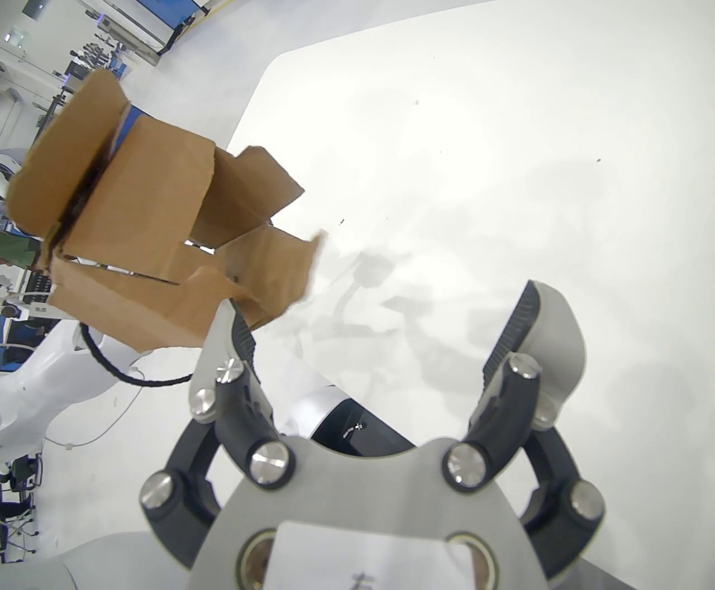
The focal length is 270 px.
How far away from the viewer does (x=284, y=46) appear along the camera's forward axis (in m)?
2.216

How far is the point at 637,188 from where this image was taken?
0.777 feet

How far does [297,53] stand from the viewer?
0.626 meters

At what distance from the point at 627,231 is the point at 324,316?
0.335 meters

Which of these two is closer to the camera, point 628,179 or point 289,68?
point 628,179

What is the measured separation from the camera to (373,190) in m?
0.393

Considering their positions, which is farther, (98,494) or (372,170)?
(98,494)

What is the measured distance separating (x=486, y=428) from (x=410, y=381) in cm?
24.4

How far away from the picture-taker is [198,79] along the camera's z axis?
320.6 cm

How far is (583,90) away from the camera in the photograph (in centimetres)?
28.2

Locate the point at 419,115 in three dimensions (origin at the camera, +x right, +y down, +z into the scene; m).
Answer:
(0.076, -0.240, 0.388)

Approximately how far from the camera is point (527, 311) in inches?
3.42

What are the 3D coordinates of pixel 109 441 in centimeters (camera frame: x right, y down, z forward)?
(-219.9, 136.4, 206.1)

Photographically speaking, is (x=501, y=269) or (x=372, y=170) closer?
(x=501, y=269)

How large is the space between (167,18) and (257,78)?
400.3 cm

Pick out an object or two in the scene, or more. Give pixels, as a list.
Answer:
- carton [134, 222]

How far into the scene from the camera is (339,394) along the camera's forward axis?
0.748 m

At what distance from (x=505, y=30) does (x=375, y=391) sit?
0.504 metres
